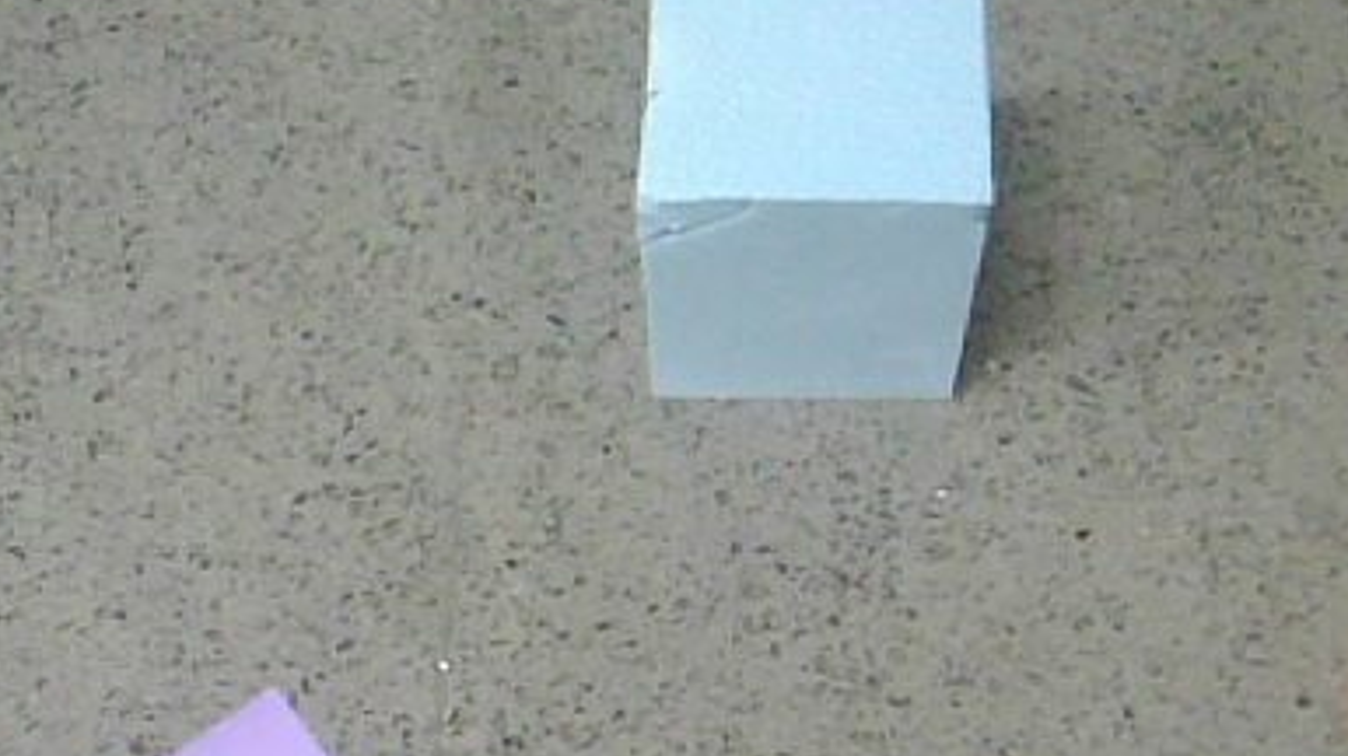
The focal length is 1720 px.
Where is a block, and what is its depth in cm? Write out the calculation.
Location: (821, 145)
Edge pixels: (642, 173), (989, 173)
Apparent span = 989 - 642 = 347 px
True span: about 5.9 cm
Depth = focal length * true span / apparent span = 1720 * 5.9 / 347 = 29.2 cm
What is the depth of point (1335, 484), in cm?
32.6
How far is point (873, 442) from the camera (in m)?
0.34
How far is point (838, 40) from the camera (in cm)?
30.9
